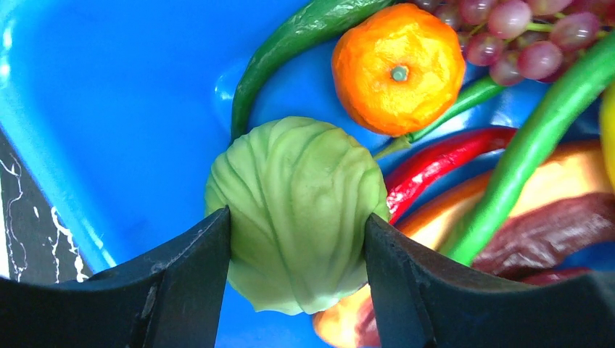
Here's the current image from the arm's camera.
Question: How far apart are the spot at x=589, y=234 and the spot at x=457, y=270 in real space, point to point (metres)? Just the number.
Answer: 0.182

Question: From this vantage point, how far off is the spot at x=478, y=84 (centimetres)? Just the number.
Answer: 18.8

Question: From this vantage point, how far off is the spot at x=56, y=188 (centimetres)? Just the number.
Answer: 12.4

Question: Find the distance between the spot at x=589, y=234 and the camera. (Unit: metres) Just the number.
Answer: 0.193

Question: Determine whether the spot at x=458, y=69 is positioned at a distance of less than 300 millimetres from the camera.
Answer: Yep

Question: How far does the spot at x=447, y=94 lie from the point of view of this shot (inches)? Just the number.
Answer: 6.3

